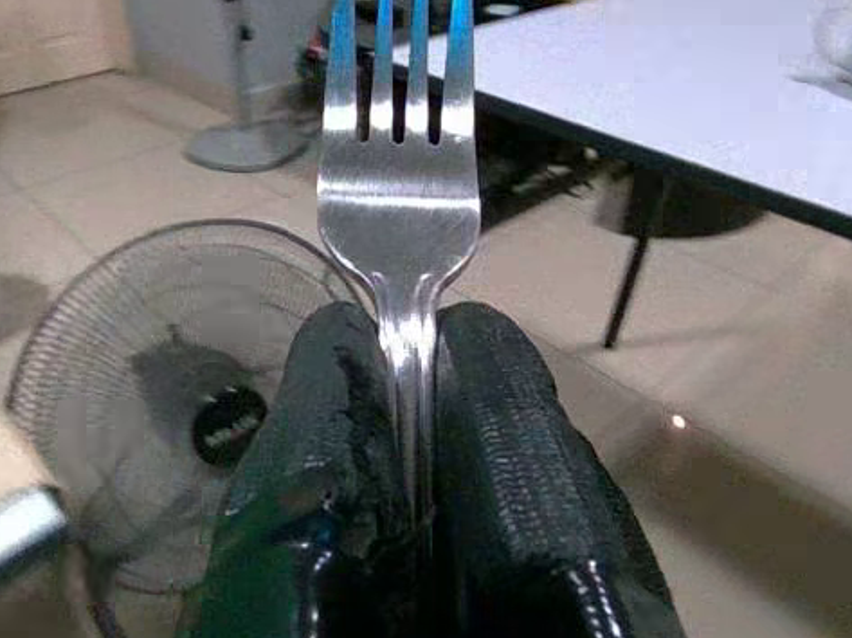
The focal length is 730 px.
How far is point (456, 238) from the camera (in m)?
0.11
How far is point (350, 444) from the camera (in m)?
0.07
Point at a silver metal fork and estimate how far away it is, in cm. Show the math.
Pixel: (400, 211)
Edge pixels: (319, 214), (480, 214)
Size in the image = 480 − 319 = 161 px
Physical size ≈ 2.4 cm
Depth = focal length × physical size ÷ size in the image = 730 × 2.4 ÷ 161 = 10.9 cm
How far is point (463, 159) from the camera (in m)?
0.11
